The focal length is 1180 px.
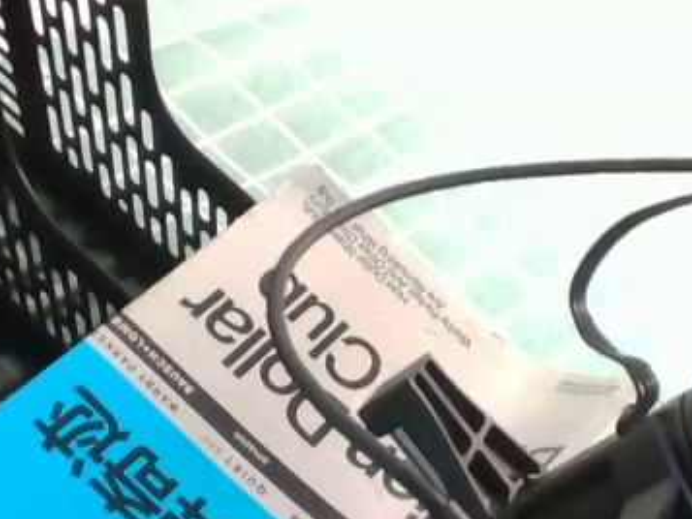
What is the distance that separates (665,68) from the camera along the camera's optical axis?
900 mm

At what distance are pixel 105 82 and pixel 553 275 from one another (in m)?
0.302

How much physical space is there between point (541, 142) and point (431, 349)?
1.251ft

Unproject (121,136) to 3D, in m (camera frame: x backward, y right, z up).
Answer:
(-0.565, -0.105, 0.057)

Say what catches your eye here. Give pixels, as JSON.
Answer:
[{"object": "black cable", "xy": [605, 243]}]

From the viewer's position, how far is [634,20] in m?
0.929

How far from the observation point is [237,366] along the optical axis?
17.00 inches

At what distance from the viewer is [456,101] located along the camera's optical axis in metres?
0.806

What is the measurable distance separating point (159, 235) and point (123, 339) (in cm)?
15.5

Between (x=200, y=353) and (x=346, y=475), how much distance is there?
71 mm

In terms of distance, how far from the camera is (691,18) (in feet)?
3.119

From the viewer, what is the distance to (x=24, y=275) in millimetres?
570

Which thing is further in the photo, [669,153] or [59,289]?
[669,153]

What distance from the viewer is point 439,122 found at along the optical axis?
2.584ft

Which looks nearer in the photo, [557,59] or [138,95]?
[138,95]

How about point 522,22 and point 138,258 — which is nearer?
point 138,258

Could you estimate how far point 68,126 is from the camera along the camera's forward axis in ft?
1.945

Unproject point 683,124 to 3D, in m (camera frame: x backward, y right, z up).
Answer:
(-0.861, 0.244, 0.097)
